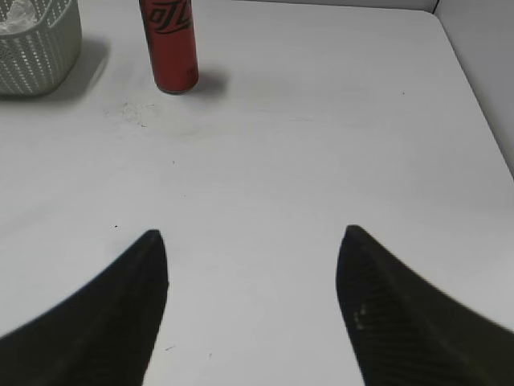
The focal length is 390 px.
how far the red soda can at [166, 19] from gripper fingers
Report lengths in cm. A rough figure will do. 35
